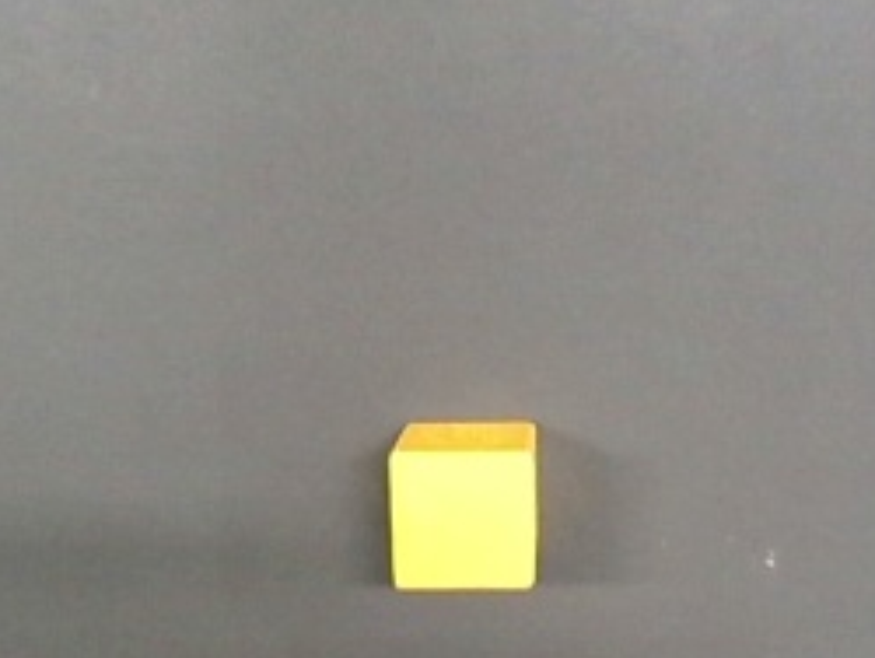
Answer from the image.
[request] How wide must the gripper open to fit around the block?
[1] 5.5 centimeters
[2] 3.5 centimeters
[3] 2.2 centimeters
[reply] [1] 5.5 centimeters
[request] Estimate the camera's range to the block.
[1] 24.6 centimeters
[2] 47.2 centimeters
[reply] [2] 47.2 centimeters
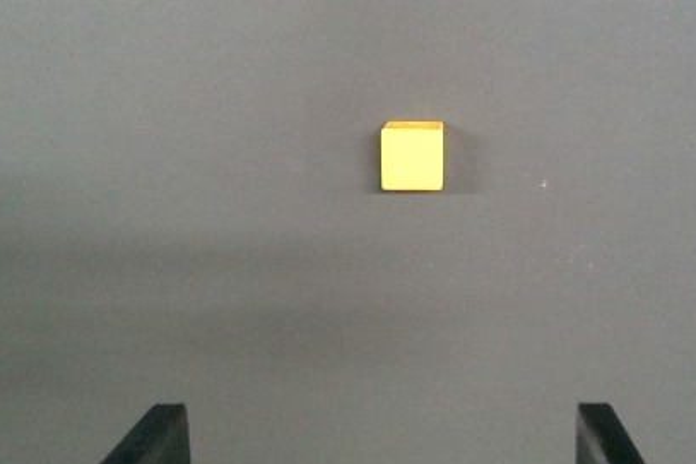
[request] Estimate the camera's range to the block.
[1] 53.7 centimeters
[2] 104.7 centimeters
[reply] [1] 53.7 centimeters
